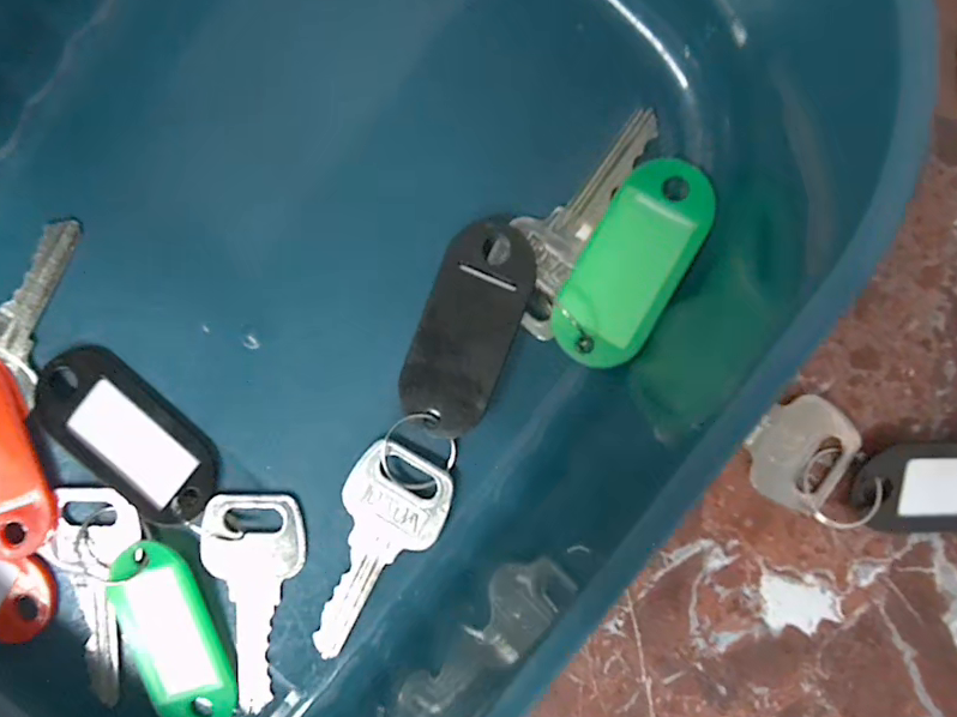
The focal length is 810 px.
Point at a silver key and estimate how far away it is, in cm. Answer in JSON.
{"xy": [395, 516], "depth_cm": 19.4}
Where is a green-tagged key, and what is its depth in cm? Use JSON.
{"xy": [650, 235], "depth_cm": 18.2}
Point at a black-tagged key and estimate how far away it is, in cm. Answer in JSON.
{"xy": [474, 306], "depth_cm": 18.7}
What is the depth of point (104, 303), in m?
0.193
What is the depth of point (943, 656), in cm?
20.1
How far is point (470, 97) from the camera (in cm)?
18.5
